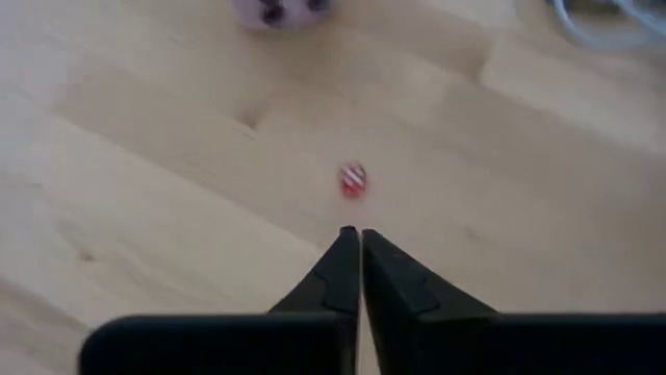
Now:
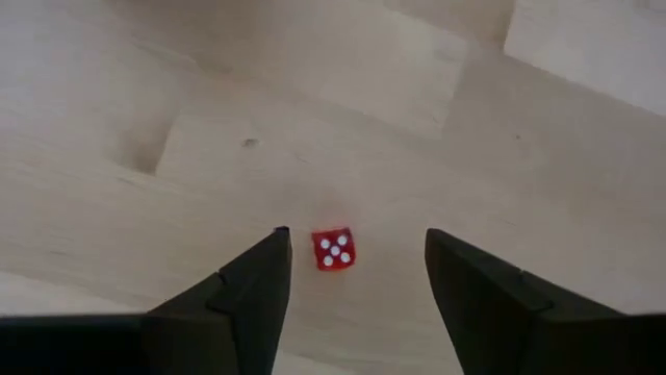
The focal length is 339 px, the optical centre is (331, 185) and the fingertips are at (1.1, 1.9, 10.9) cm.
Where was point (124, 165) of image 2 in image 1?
[239, 121]
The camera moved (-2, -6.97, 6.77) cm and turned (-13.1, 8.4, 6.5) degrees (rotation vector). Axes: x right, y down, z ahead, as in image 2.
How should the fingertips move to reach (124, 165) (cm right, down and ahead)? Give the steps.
Match in image 1: (239, 121)
Lens distortion: small
With the camera's turn undone = (239, 121) rotated by (13.1, -8.4, -6.5) degrees = (161, 45)
Disparity in y = 45 - 165 = -120 px
Pixels from centre = 45 - 185 = -140 px
Depth = (focal length * move down - pixels from centre * move ahead) / disparity = (339 * (-6.97) - (-140) * 6.77) / (-120) = (-2362.83 - (-947.8)) / (-120) = -1415.03 / (-120) = 11.8 cm
Right of the camera = (x - centre x) * depth / focal length = (124 - 331) * 11.8 / 339 = -7.2 cm
Down from the camera = (y - centre y) * depth / focal length = (165 - 185) * 11.8 / 339 = -0.7 cm
From the fingertips = (right, down, depth) - fingertips = (-7.2, -0.7, 11.8) - (1.1, 1.9, 10.9) = (-8.3, -2.6, 0.9) cm
Between the fingers? no
